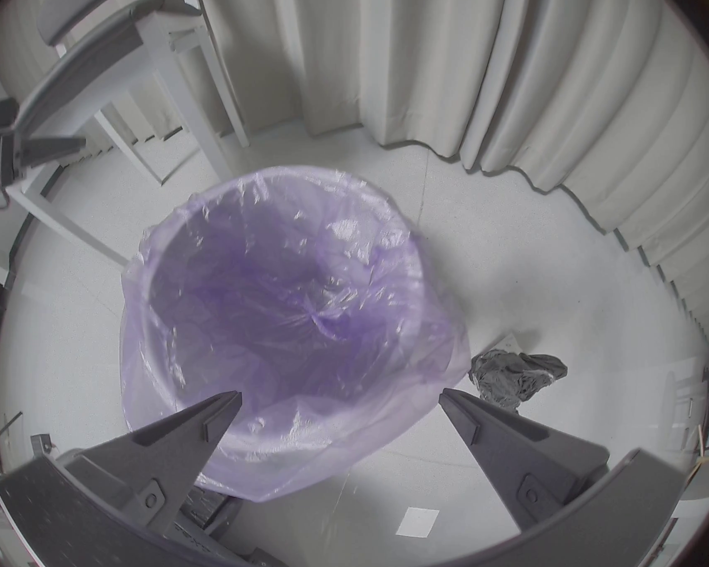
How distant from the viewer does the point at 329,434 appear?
10.4 cm

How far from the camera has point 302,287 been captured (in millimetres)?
274

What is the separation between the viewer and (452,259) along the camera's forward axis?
41.3cm

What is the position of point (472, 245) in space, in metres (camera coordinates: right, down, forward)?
(0.250, -0.081, 0.423)

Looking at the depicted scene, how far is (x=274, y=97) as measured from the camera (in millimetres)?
504

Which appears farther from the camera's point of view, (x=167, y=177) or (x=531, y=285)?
(x=167, y=177)

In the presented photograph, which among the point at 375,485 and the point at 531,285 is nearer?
the point at 375,485

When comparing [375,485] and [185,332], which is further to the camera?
[375,485]

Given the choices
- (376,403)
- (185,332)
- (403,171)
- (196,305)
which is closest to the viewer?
(376,403)

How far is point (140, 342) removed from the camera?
4.62 inches

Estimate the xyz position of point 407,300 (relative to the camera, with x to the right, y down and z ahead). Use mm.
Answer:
(33, 10, 134)

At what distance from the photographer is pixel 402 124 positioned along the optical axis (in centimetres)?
48.1

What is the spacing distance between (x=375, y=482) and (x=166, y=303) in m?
0.381

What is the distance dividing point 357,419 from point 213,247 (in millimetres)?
204

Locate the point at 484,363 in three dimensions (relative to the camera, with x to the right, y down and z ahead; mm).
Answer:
(192, 116, 281)

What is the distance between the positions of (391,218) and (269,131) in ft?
2.277

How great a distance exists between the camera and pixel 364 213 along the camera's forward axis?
0.166m

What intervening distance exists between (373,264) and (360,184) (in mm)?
64

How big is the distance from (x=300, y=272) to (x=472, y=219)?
40.4cm

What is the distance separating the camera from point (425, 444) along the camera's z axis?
0.290 meters

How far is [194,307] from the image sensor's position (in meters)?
0.177

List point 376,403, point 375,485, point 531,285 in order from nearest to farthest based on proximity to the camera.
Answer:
point 376,403 < point 375,485 < point 531,285

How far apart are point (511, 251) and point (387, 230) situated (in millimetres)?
422
